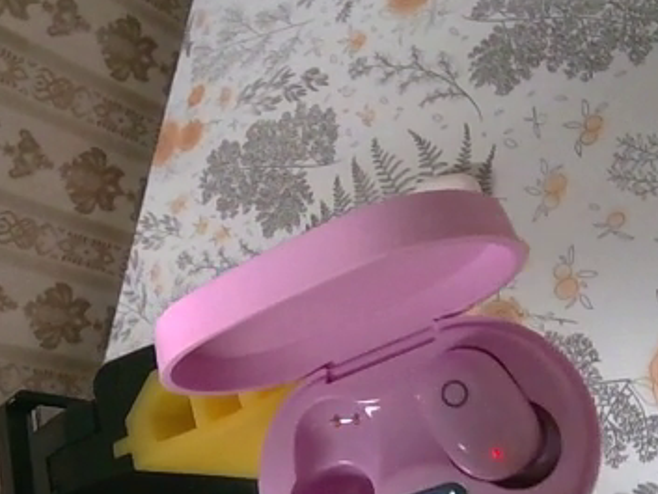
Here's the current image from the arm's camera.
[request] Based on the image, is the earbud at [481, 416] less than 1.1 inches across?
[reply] yep
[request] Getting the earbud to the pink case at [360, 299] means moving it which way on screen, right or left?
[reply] left
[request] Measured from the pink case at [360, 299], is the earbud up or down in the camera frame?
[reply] down
